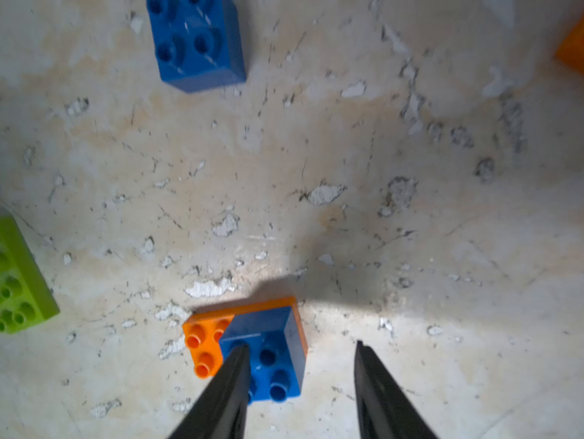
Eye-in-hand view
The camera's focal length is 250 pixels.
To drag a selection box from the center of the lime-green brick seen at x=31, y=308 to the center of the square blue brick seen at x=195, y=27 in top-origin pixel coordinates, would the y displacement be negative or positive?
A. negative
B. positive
A
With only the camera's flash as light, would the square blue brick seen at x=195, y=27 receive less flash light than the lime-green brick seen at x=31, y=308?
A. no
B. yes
A
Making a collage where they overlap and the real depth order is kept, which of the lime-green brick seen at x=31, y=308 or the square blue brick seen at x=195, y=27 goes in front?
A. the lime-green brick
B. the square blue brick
B
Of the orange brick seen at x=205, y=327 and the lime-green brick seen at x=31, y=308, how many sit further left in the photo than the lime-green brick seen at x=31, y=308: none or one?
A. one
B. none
B
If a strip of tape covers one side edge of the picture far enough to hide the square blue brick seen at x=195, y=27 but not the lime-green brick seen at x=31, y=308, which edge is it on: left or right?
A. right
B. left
A
